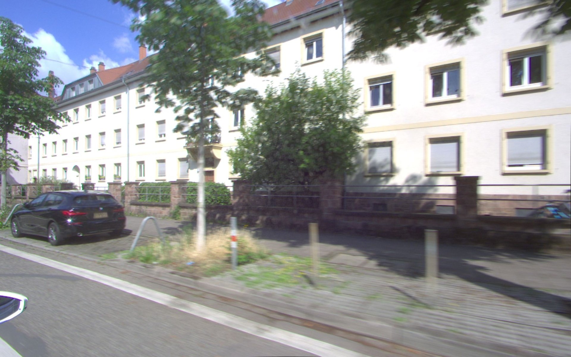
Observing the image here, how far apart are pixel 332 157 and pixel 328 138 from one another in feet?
2.59

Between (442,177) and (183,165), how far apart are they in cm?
1723

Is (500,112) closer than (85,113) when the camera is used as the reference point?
Yes

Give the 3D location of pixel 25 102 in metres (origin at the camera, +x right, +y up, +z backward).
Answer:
(-11.00, 3.31, -12.33)

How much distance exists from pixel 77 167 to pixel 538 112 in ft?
124

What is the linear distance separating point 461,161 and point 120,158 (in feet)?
86.6

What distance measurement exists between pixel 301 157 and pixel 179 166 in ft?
44.9

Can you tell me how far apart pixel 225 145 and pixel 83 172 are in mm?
20158

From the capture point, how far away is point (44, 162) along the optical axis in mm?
35500

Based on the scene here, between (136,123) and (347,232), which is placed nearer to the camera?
(347,232)

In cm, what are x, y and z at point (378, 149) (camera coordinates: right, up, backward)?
(449, 161, -1417)

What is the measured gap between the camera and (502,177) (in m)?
11.4

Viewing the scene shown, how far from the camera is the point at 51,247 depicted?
756cm

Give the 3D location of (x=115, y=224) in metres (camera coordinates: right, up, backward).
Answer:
(-5.08, -1.17, -8.73)

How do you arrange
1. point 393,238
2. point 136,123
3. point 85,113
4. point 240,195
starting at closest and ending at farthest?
point 393,238 < point 240,195 < point 136,123 < point 85,113

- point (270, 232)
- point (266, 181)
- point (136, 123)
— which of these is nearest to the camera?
point (270, 232)

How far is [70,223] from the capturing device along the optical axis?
25.4 ft

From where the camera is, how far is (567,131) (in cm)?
1043

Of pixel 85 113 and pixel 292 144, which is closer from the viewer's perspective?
pixel 292 144

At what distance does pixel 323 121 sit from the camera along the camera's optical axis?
1331 centimetres

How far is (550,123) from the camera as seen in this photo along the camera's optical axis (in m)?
10.7

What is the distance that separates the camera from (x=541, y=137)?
35.9 ft

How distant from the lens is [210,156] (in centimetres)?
2012
